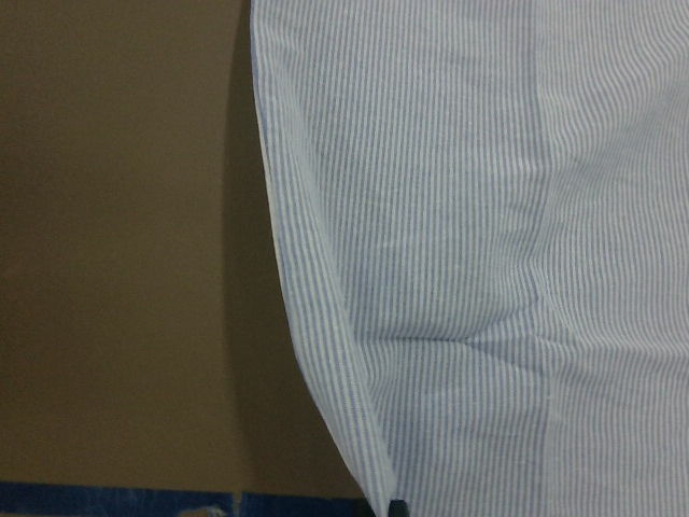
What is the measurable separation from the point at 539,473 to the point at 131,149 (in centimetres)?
20.0

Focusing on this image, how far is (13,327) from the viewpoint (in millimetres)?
177

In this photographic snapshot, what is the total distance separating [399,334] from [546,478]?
7.7cm

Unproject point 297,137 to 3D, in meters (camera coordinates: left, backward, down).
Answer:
(0.019, -0.199, -0.049)

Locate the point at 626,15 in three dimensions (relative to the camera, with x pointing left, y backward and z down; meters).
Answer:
(-0.131, -0.232, -0.115)

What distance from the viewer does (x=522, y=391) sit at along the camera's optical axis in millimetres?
190

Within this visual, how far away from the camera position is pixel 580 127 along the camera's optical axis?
0.720 feet

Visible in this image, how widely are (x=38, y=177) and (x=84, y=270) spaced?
0.041 m

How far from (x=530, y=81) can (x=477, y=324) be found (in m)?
0.112

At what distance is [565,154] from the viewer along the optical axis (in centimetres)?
21.7

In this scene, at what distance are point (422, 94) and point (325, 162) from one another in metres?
0.054

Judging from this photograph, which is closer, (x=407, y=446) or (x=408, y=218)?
(x=407, y=446)

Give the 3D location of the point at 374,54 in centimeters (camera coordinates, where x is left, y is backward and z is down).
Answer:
(-1.3, -21.8, -9.0)

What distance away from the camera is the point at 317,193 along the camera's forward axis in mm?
198

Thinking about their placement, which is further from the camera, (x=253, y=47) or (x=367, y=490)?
(x=253, y=47)

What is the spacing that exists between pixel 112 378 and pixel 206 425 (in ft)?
0.122

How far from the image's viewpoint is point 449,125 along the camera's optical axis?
0.216 m

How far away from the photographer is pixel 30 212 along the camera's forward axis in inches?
7.34

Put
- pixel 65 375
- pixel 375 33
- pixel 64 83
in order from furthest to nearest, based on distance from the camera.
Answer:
pixel 375 33, pixel 64 83, pixel 65 375

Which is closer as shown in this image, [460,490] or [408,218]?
[460,490]

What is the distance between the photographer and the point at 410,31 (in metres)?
0.221

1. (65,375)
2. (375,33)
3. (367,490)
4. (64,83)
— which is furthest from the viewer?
(375,33)

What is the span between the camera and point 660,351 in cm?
20.5
